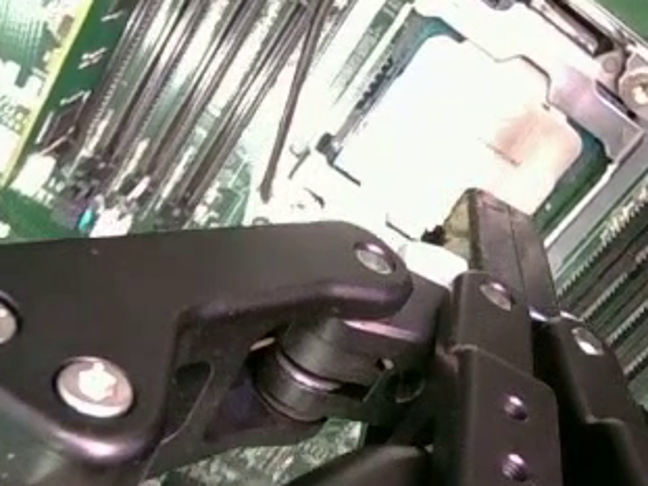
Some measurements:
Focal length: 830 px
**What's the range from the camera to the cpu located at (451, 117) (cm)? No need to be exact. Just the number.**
19

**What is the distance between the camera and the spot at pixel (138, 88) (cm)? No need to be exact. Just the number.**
20

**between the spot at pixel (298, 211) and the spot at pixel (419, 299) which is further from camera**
spot at pixel (298, 211)

